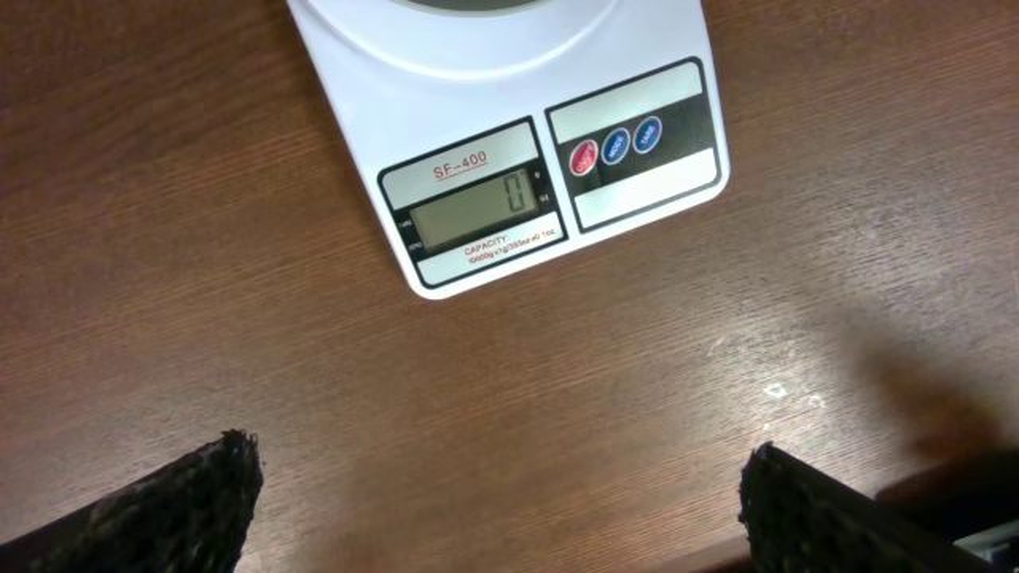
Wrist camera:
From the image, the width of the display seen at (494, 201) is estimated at 1.8 centimetres.
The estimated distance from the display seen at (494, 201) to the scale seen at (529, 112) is 3.9 centimetres.
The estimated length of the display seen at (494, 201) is 5.2 centimetres.
